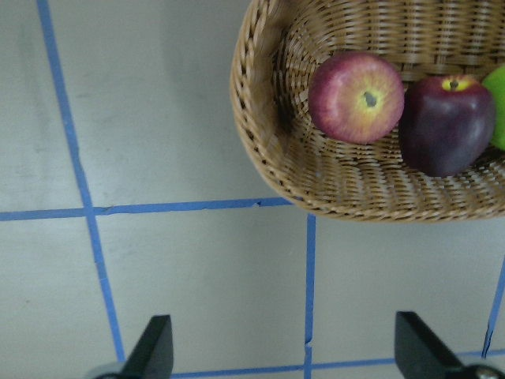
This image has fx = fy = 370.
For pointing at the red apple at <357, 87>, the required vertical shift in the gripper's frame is up.
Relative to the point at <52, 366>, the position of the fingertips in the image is higher.
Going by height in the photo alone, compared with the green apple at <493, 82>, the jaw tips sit lower.
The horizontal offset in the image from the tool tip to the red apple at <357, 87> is 0.065m to the right.
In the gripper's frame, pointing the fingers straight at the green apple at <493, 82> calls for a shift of 0.198m to the right and 0.136m up.
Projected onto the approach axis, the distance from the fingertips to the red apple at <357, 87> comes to 0.131m.
